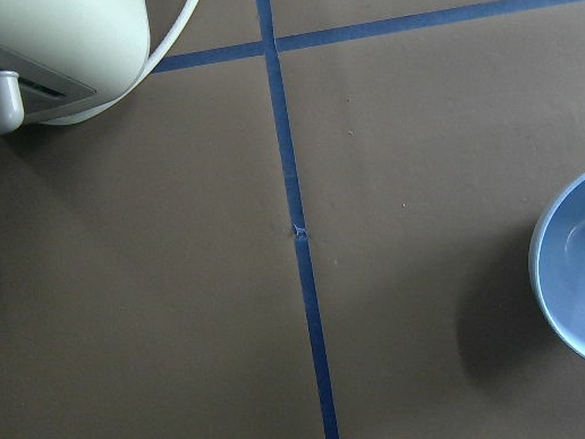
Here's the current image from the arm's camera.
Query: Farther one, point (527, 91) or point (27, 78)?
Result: point (527, 91)
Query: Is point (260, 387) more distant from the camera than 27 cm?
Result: yep
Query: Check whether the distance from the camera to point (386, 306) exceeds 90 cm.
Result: nope
